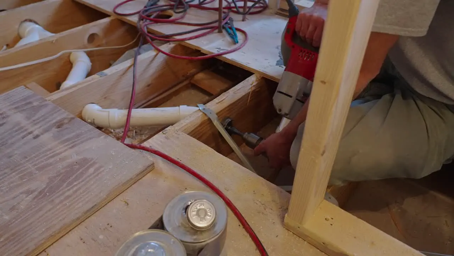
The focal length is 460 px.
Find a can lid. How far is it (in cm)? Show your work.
Position in the image: (195, 217)
Endpoints: (162, 219), (227, 214)
Span in the image = sqrt((227 - 162)^2 + (219 - 214)^2) = 65 px
Real span ≈ 10.6 cm
Distance = focal length * real span / span in the image = 460 * 10.6 / 65 = 75.0 cm
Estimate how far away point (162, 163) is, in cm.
103.0
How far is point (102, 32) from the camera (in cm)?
173.8
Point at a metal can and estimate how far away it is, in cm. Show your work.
Position in the image: (152, 244)
Endpoints: (121, 245), (182, 244)
Span in the image = sqrt((182 - 121)^2 + (245 - 244)^2) = 61 px
Real span ≈ 9.3 cm
Distance = focal length * real span / span in the image = 460 * 9.3 / 61 = 70.1 cm
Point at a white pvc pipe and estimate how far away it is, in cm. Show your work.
Position in the image: (136, 116)
Endpoints: (82, 117), (198, 108)
Span in the image = sqrt((198 - 82)^2 + (117 - 108)^2) = 116 px
Real span ≈ 33.1 cm
Distance = focal length * real span / span in the image = 460 * 33.1 / 116 = 131.3 cm
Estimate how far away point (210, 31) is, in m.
1.629
